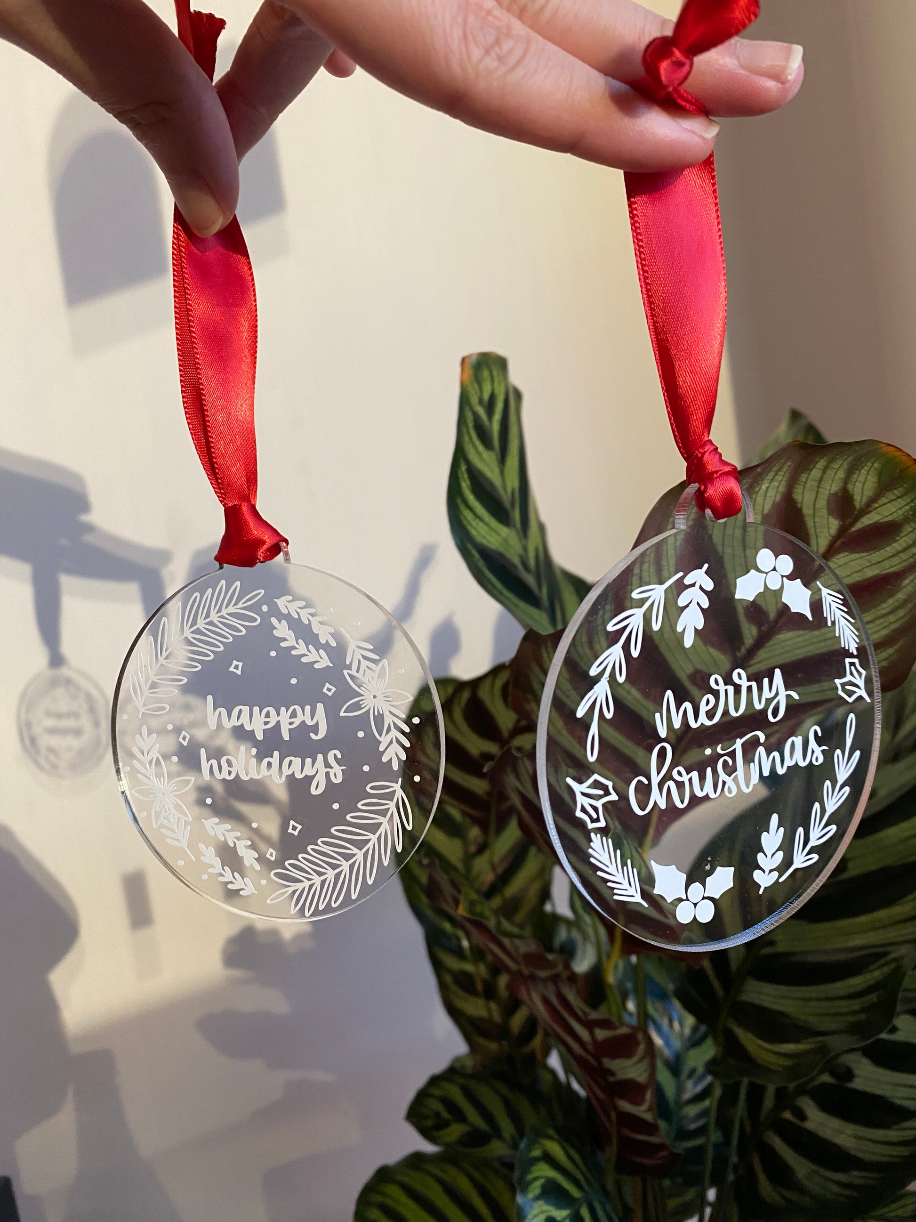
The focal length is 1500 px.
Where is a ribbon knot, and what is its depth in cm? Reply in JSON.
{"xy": [715, 481], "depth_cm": 26.8}
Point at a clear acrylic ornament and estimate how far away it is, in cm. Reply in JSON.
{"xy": [710, 731], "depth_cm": 27.7}
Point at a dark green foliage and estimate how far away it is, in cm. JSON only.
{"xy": [502, 504], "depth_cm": 41.7}
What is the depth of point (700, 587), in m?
0.28
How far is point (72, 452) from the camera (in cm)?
46.2
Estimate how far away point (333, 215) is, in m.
0.50
